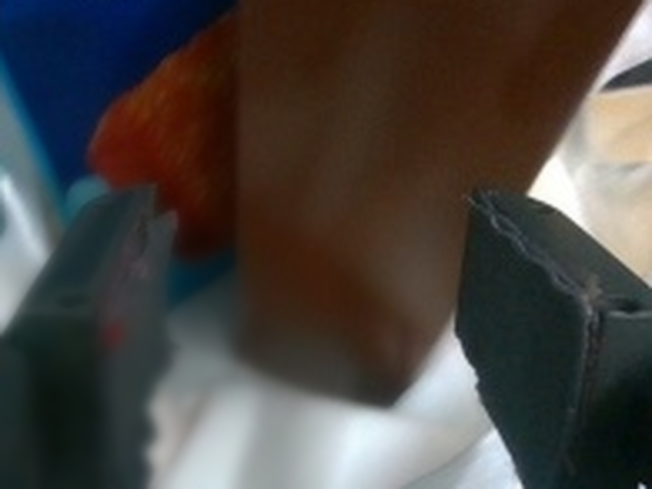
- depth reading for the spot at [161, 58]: 5.6 inches.
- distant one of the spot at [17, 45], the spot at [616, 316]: The spot at [17, 45].
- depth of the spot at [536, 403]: 3.3 inches.
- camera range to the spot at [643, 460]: 3.2 inches.
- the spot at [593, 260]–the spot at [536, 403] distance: 0.7 inches.
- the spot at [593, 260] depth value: 3.3 inches.
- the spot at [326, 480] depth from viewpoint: 6.3 inches.
